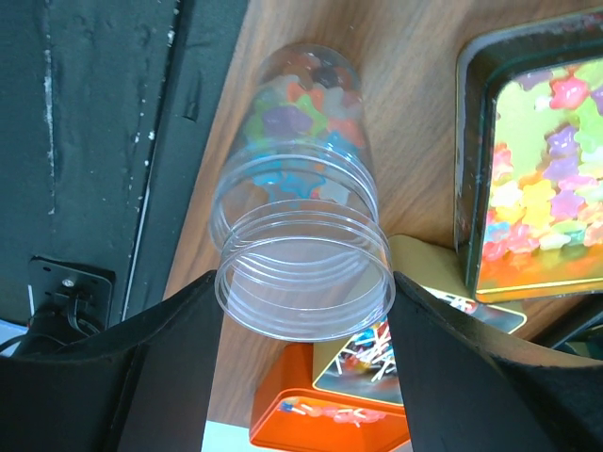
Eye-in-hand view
How far back from the lens is pixel <430, 79>?
21.1 cm
How far apart are pixel <24, 152> and pixel <518, 347> in real space, point to point?
30.4 cm
distance from camera to pixel <518, 347>?
7.2 cm
Tell which is farther away: pixel <468, 149> or pixel <440, 271>.
pixel <440, 271>
I'd like the distance from the camera to pixel <402, 179>.
26.0 cm
